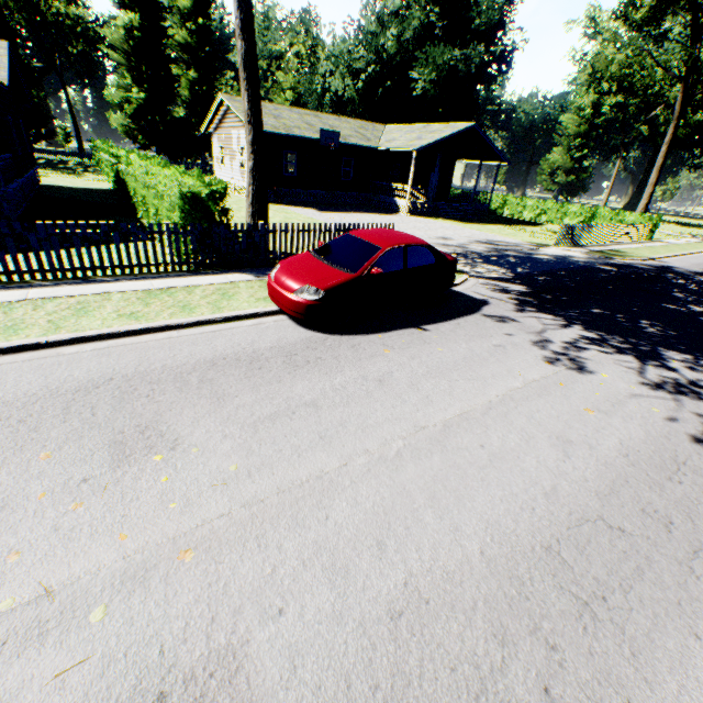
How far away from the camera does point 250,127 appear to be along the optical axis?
419 inches

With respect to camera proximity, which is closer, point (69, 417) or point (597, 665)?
point (597, 665)

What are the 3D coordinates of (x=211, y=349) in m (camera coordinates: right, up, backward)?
(-2.41, 0.03, -6.05)

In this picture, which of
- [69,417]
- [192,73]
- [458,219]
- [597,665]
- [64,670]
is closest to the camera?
[64,670]

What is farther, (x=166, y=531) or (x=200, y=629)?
(x=166, y=531)

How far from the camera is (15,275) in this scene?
7.73 m

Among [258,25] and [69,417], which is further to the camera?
[258,25]

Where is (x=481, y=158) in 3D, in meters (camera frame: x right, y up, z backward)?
(10.78, 15.96, -29.11)

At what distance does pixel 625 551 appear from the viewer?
3367 mm

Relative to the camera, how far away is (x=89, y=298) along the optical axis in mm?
7215

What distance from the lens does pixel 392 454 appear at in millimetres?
4219

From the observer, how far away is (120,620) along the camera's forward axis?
2500 mm

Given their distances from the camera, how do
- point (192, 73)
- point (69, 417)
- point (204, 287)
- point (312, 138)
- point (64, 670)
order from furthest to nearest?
point (192, 73) → point (312, 138) → point (204, 287) → point (69, 417) → point (64, 670)

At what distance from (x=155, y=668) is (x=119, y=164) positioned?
23.6 m

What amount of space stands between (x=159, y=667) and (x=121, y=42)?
61353 mm

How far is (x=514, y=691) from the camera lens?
236 centimetres

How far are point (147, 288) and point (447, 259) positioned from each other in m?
7.23

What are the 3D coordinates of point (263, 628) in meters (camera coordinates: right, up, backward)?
(-0.64, -2.00, -2.54)

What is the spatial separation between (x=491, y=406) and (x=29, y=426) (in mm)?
5968

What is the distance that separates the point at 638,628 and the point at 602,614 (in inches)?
10.0

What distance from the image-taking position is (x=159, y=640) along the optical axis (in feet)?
7.93

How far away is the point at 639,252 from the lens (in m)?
21.1

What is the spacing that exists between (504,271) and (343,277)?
28.7 ft
